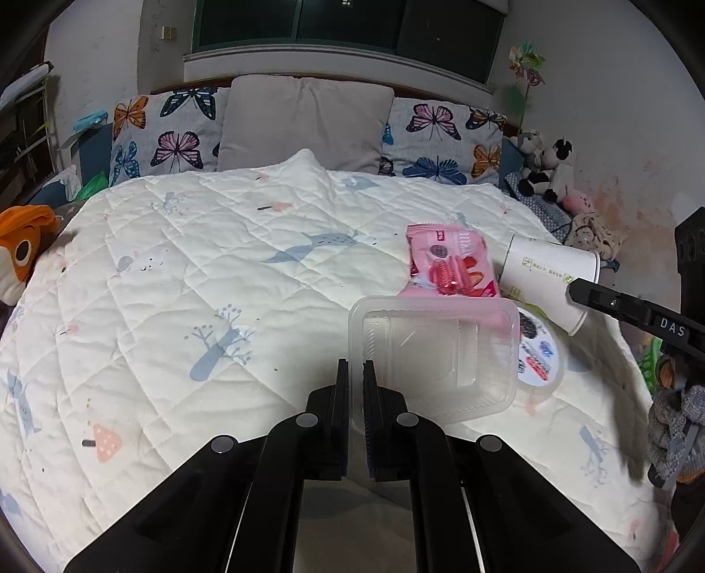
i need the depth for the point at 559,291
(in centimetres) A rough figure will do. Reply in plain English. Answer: Approximately 17 centimeters.
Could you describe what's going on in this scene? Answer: A dark two-fingered gripper is holding a clear plastic container above a bed with a pale, patterned quilted cover. A pink packet, a white paper cup lying on its side and a round item with a printed label are on the bed nearby. Cushions line the far end beneath a dark window, and another gripper and a gloved hand show at the right edge.
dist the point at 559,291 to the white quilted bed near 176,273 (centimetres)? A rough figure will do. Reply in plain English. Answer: That's roughly 31 centimeters.
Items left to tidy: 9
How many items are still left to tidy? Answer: 9 items
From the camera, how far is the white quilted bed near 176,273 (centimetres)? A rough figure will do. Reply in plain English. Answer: About 19 centimeters from the camera.
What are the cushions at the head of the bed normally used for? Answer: Resting or leaning against
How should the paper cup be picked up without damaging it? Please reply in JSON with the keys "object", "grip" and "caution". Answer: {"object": "paper cup", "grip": "close gently around the sides", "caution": "squeeze lightly, since the thin wall can crumple"}
